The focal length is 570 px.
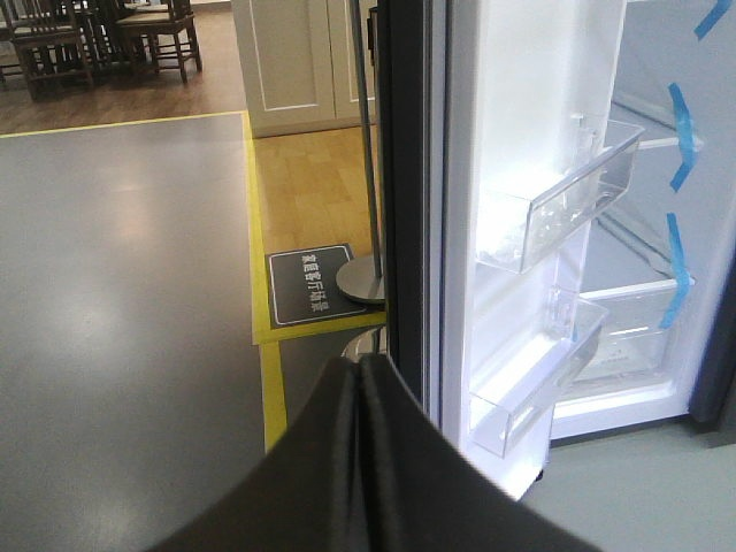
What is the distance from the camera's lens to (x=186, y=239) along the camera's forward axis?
7.848 ft

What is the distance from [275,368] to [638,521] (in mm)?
971

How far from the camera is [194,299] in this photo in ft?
6.51

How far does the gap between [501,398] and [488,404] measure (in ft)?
0.07

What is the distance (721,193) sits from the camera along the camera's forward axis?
1028mm

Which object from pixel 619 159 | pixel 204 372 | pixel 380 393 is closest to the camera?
pixel 380 393

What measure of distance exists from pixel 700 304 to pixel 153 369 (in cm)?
138.8

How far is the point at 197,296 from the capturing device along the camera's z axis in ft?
6.58

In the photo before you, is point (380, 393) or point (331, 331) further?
point (331, 331)

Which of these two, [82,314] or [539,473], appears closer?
[539,473]

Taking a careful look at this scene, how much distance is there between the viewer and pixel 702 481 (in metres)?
1.13

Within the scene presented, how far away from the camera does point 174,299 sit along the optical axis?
1990 mm

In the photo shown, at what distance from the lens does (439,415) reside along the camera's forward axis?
2.597 ft

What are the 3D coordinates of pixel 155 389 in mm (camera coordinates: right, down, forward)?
(-546, 383, 1580)

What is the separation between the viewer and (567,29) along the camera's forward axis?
2.230ft

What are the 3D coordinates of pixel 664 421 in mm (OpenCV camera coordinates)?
(684, 377, 1263)

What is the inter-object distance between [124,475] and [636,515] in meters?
1.09

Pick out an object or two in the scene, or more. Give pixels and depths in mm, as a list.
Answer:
- floor sign (309, 282): 2064 mm
